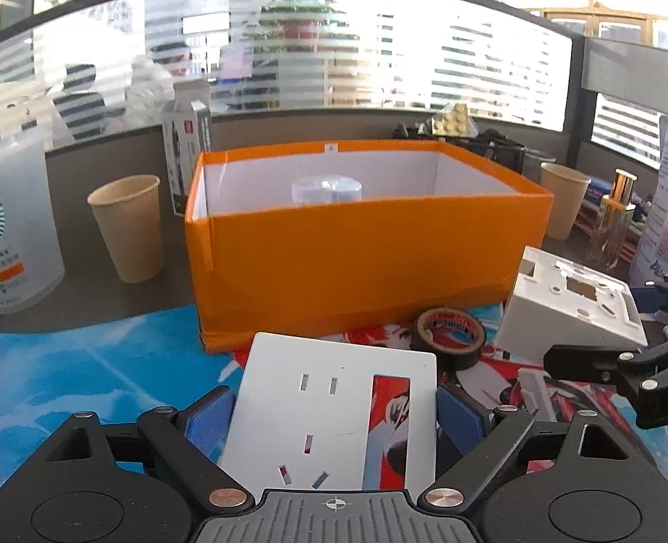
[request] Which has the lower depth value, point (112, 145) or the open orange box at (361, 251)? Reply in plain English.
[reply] The open orange box at (361, 251) is closer to the camera.
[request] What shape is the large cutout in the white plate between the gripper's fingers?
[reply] The large cutout is a tall, narrow rectangle.
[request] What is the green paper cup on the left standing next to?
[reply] That cup is tan, not green; it's by the big box.
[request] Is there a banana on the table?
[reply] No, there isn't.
